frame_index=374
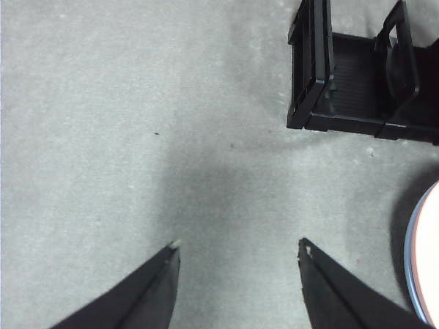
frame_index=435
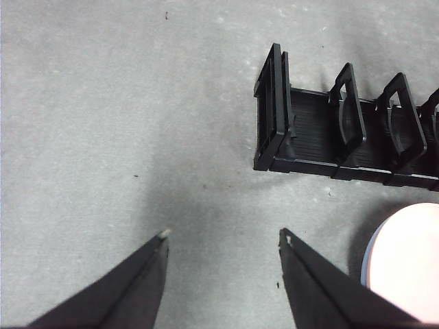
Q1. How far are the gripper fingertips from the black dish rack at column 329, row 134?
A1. 307 mm

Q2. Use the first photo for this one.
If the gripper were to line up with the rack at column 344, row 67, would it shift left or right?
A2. right

